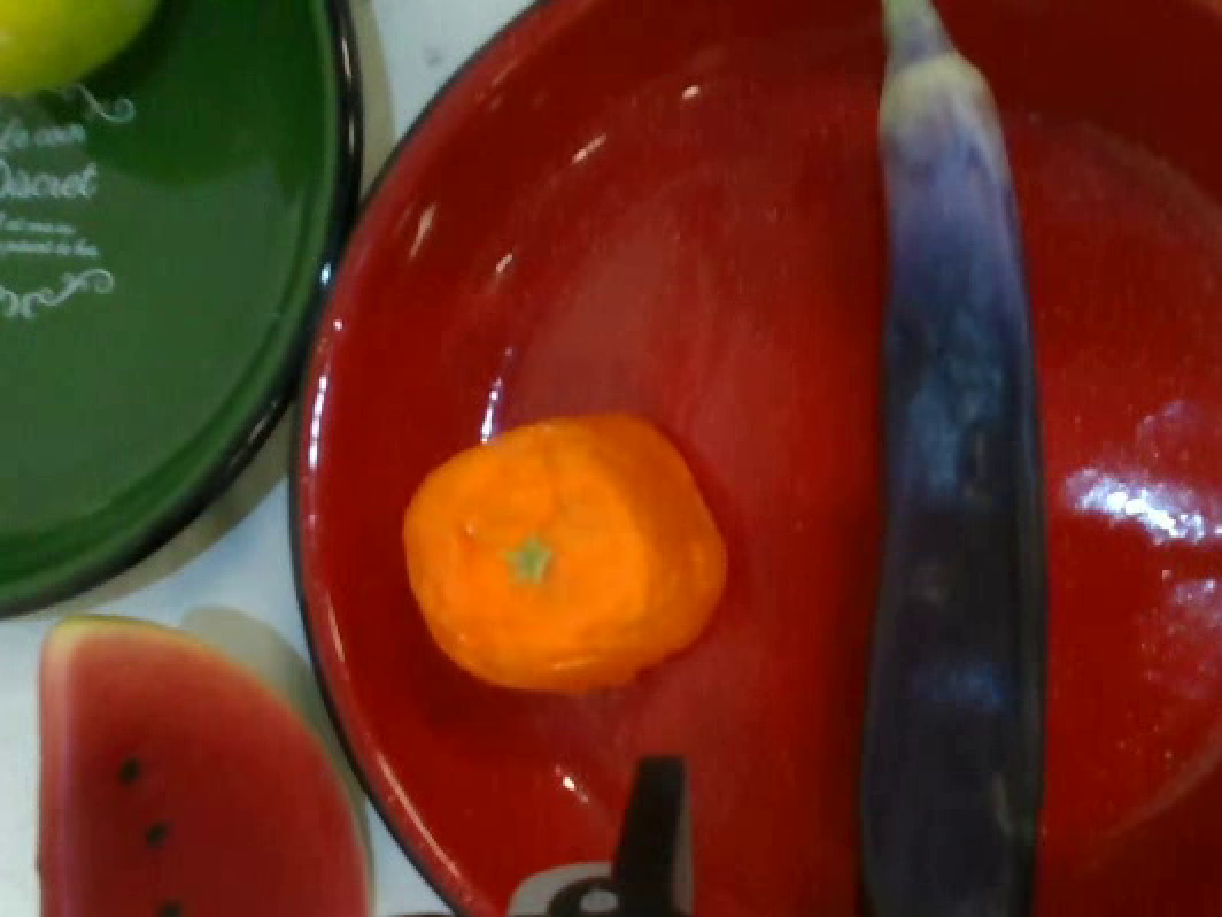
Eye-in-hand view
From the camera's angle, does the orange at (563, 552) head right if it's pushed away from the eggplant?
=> no
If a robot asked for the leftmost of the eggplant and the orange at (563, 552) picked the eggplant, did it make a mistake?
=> yes
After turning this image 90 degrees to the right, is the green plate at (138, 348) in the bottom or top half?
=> top
